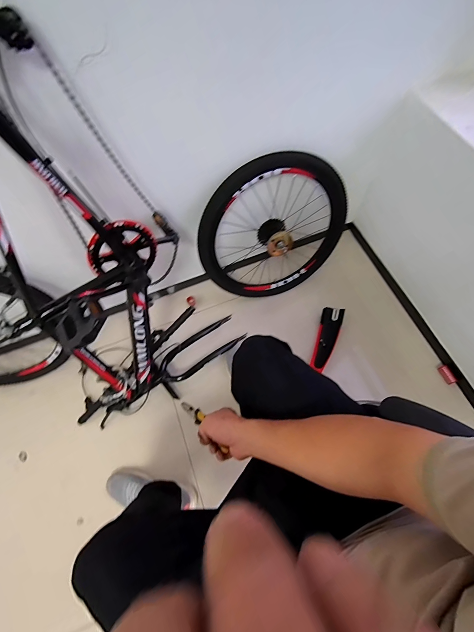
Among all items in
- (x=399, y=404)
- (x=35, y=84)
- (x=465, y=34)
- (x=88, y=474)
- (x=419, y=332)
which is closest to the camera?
(x=399, y=404)

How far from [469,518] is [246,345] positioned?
41.0cm

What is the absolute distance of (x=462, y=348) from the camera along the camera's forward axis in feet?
3.128

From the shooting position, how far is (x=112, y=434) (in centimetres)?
102.1

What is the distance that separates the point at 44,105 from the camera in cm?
55.3

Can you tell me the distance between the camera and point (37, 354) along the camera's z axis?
42.75 inches

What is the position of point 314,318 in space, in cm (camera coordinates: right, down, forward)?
(31.6, 0.9, 118.9)

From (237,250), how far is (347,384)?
0.630 m

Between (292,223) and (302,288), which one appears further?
(302,288)

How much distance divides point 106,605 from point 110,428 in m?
0.627

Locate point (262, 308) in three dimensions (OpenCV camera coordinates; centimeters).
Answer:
(10.5, -2.9, 119.5)

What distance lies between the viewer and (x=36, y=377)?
108.8cm

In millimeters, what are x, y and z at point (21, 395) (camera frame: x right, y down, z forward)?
(-791, 292, 1073)

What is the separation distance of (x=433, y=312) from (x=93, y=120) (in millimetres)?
1118

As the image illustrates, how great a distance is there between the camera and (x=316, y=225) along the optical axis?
104.2 cm

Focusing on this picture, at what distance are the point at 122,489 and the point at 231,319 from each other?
2.203ft

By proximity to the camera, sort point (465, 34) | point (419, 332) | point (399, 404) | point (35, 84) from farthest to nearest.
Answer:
point (419, 332)
point (465, 34)
point (35, 84)
point (399, 404)

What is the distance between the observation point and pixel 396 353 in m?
1.077

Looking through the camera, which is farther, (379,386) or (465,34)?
(379,386)

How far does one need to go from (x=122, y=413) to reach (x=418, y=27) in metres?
1.480

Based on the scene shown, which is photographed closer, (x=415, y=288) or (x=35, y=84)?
(x=35, y=84)

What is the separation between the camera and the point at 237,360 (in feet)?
1.931

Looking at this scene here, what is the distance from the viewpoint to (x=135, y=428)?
1.024 metres
